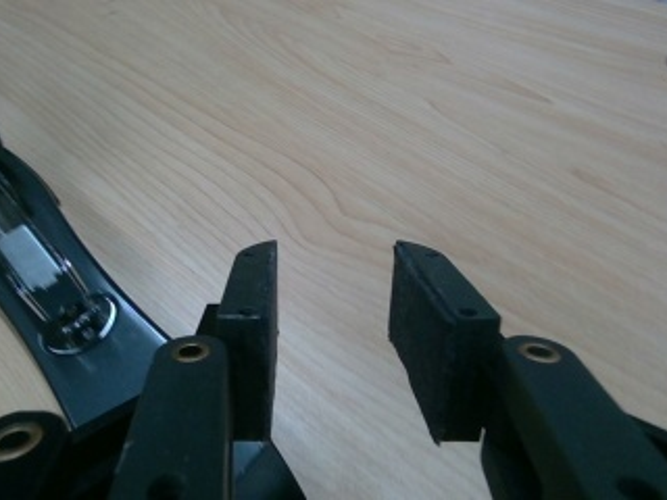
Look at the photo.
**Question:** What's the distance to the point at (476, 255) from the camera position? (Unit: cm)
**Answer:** 21.5cm or so.

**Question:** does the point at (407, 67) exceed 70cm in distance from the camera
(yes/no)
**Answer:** no

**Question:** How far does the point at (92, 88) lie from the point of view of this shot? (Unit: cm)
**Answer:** The camera is 28.9cm from the point at (92, 88).

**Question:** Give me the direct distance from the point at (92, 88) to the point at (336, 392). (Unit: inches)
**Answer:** Looks like 10.1in.

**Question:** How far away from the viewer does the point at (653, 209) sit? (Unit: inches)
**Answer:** About 9.3in.

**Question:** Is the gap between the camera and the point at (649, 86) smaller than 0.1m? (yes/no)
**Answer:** no

